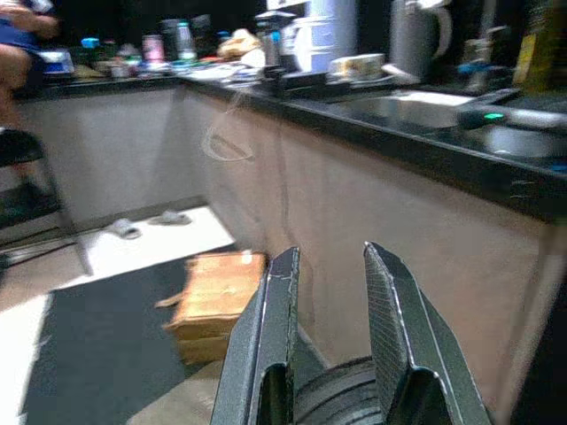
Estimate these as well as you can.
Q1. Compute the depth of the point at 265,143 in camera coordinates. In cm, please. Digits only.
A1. 112.2

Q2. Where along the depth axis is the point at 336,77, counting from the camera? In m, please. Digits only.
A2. 1.048

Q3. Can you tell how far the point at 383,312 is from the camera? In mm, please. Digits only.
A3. 84

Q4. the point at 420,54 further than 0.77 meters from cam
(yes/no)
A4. Yes

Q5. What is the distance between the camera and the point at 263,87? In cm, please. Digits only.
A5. 102.4

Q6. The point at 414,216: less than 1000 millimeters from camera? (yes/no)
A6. Yes

